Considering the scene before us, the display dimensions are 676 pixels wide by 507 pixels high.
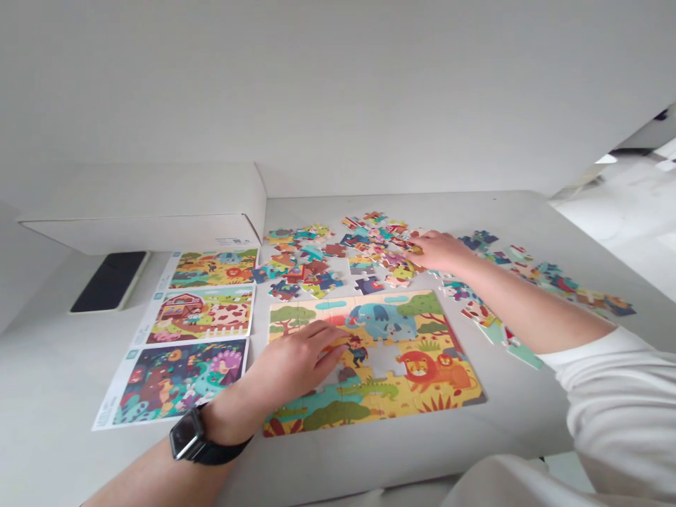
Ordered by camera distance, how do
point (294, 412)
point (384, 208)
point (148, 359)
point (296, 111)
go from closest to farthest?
point (294, 412)
point (148, 359)
point (384, 208)
point (296, 111)

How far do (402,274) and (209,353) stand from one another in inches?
15.25

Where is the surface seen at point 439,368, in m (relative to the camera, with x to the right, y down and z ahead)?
(0.160, 0.242, 0.336)

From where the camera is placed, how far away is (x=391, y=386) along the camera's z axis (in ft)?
1.036

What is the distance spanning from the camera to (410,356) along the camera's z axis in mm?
348

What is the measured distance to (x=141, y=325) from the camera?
1.260 ft

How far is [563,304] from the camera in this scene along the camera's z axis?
0.928 ft

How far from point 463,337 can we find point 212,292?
47.2 centimetres

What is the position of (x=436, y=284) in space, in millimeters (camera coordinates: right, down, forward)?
(203, 86, 446)

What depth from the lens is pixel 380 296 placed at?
1.393ft

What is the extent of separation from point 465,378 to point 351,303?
0.234 m

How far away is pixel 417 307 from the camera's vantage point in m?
0.408

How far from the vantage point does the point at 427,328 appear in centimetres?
38.0

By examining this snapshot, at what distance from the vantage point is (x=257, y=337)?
0.366 metres

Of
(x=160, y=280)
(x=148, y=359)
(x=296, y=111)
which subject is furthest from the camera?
(x=296, y=111)

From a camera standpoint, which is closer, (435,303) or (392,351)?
(392,351)

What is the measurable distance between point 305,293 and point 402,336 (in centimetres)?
20.1

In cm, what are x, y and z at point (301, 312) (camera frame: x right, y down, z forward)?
(-6.6, 14.1, 39.7)

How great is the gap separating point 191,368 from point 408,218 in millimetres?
598

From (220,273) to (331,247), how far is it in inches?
9.45

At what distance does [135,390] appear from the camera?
0.316m

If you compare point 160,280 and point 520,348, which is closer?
point 520,348
